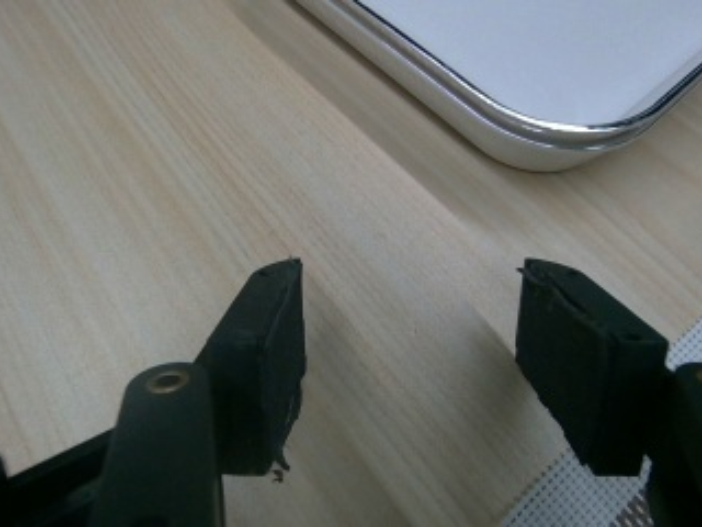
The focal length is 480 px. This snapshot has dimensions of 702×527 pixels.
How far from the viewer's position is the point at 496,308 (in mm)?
117

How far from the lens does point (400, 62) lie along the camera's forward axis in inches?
5.23

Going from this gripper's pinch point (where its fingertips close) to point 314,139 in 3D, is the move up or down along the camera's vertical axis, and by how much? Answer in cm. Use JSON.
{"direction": "up", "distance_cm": 4.5}

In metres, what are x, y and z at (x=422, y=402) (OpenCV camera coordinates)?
(0.016, 0.032, 0.108)

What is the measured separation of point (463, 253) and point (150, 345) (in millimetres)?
81

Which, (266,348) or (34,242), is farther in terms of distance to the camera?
(34,242)

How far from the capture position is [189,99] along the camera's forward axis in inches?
5.88

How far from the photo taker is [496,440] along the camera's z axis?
0.104m

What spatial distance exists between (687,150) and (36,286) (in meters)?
0.186

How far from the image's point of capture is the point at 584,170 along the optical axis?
136mm

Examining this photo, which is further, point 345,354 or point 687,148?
point 687,148

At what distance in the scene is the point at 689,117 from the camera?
0.145m

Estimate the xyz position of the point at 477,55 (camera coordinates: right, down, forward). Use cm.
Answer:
(4.1, -6.7, 15.2)

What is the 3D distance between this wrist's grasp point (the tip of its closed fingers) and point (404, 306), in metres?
0.007

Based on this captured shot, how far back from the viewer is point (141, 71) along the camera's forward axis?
0.155m

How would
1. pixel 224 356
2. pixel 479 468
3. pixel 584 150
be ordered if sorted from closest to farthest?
1. pixel 224 356
2. pixel 479 468
3. pixel 584 150

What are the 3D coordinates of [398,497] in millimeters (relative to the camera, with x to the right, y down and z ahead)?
(10, 49, 99)

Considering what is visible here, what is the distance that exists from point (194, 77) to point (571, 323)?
0.135 m

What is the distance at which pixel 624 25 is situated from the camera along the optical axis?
15.8 centimetres

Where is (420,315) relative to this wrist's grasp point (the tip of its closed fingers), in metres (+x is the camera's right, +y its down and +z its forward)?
(0.004, 0.004, 0.005)

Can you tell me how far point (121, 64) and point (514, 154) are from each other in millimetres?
127

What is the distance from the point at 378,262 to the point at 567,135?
0.058 metres

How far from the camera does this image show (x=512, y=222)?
12.8 centimetres

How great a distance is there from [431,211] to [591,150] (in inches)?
1.77

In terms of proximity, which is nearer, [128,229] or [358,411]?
[358,411]

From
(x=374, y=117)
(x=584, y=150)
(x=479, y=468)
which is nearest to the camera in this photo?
(x=479, y=468)

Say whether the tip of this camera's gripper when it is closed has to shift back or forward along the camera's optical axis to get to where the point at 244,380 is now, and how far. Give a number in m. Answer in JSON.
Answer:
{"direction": "back", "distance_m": 0.044}
